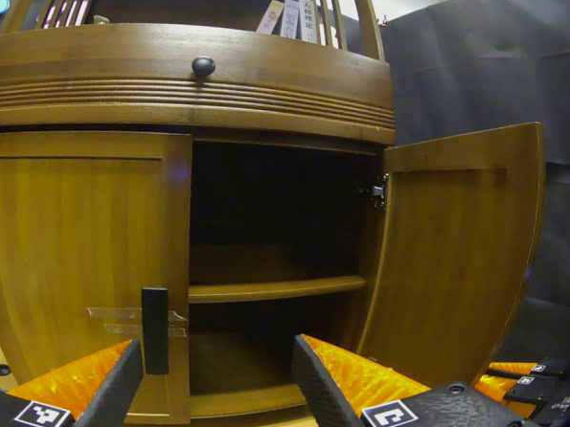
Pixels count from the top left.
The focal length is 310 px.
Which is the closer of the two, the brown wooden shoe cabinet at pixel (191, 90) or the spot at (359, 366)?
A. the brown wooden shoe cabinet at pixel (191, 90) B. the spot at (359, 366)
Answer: B
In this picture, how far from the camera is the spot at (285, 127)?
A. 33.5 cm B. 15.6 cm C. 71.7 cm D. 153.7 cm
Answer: A
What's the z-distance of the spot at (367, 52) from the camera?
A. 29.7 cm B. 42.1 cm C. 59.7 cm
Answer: B
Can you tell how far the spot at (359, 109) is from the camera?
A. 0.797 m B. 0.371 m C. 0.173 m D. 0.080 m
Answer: B
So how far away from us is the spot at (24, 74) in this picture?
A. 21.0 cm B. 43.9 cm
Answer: A
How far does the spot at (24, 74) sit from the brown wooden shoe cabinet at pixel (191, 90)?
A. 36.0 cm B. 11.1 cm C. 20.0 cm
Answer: C
